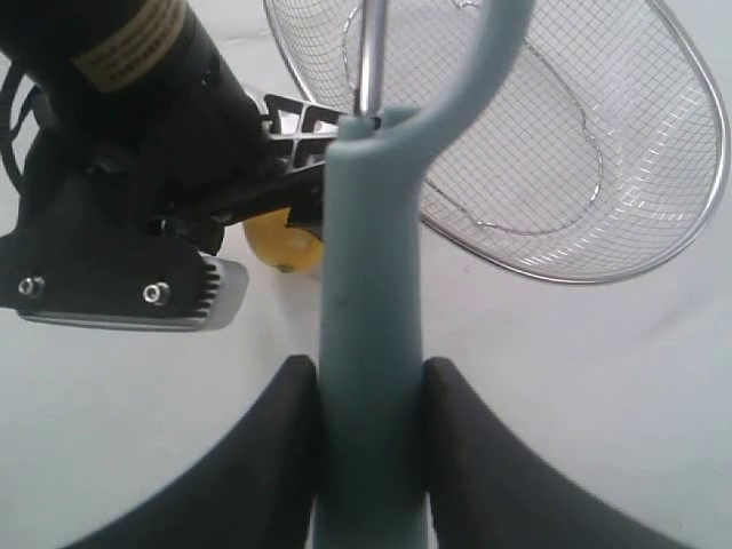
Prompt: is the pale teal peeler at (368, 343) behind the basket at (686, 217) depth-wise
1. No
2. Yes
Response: 1

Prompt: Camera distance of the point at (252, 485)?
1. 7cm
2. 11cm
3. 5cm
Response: 1

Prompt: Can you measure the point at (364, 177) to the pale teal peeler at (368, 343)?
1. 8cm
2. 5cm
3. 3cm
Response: 3

